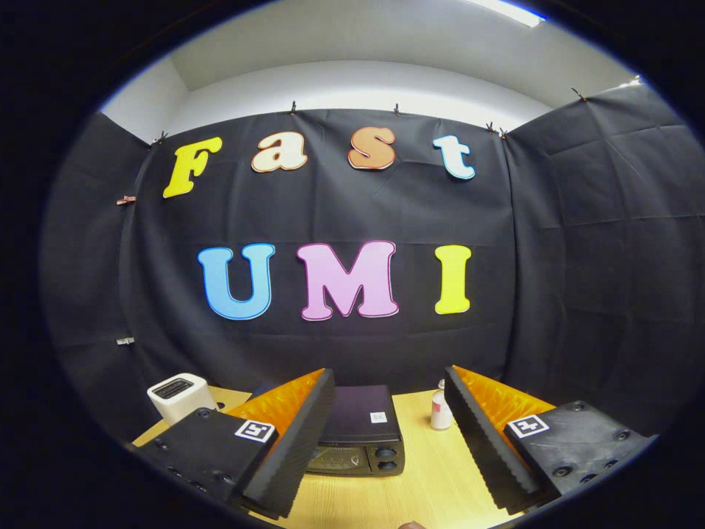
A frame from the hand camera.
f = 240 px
Q1. Tell me the distance between the camera and the small white bottle located at (440, 411). A rough figure will do.
A1. About 46 cm.

Q2. What is the direct line distance between point (428, 203) and the small white bottle located at (440, 411)? A rough figure will do.
A2. Around 88 cm.

Q3. I'd like the distance from the camera to point (426, 245). A rough figure will do.
A3. 93 cm, roughly.

Q4. Where along the depth axis is point (568, 219), counting from the camera? A rough figure will do.
A4. The camera is 68 cm from point (568, 219).

Q5. How far from the camera would you say point (225, 286) is? A rough figure will do.
A5. That's 88 cm.

Q6. Is it point (587, 216) or point (186, 330) that's closer to the camera?
A6. Pretty sure it's point (587, 216).

Q7. what is distance between point (225, 286) and point (587, 216)
A rough figure will do.
A7. Roughly 148 cm.

Q8. Where along the depth axis is point (428, 203), counting from the camera? A rough figure will do.
A8. Roughly 96 cm from the viewpoint.

